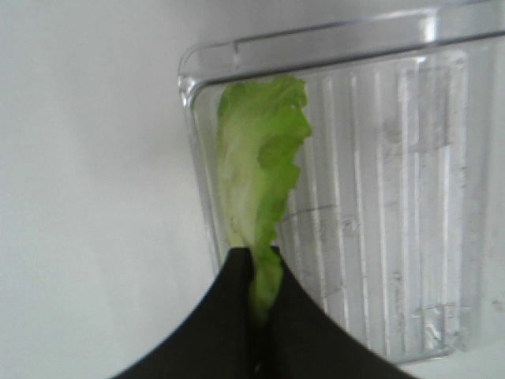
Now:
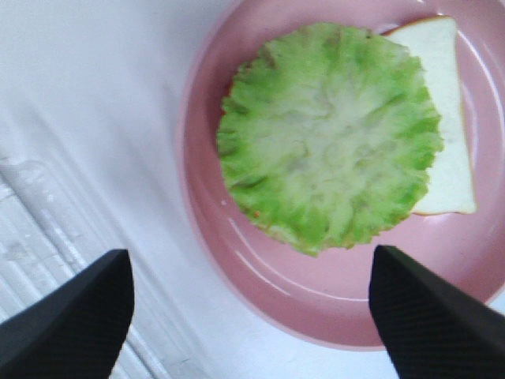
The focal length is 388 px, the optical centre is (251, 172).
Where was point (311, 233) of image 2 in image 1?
out of view
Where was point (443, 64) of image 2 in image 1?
out of view
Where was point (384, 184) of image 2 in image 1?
out of view
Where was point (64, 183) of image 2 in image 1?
[471, 83]
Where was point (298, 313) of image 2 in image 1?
out of view
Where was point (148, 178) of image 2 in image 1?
out of view
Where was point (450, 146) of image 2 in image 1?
out of view
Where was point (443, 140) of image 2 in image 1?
out of view
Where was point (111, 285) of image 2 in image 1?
on the gripper
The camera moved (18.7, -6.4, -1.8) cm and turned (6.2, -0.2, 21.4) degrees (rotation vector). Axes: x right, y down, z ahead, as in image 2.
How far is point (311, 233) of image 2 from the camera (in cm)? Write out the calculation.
Match in image 1: out of view, so can't triangulate
Estimated depth: about 20.4 cm
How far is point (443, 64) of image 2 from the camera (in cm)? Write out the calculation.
Match in image 1: out of view, so can't triangulate
Estimated depth: about 20.5 cm
